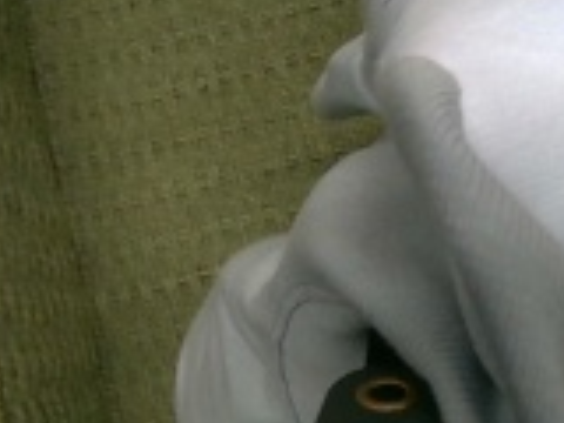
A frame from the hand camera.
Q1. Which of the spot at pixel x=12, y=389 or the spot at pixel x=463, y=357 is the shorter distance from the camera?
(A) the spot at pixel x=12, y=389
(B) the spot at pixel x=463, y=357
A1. (B)

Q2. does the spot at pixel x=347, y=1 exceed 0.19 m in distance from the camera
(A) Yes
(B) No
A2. (A)

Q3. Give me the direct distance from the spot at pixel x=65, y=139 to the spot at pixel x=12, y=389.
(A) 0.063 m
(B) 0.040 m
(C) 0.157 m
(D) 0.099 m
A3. (C)

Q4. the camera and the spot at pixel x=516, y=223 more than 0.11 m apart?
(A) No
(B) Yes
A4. (A)

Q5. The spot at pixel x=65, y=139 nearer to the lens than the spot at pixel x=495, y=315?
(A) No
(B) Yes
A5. (A)

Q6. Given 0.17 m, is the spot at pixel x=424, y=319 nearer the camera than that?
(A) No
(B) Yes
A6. (B)

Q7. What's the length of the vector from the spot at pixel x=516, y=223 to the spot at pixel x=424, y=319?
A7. 0.014 m.

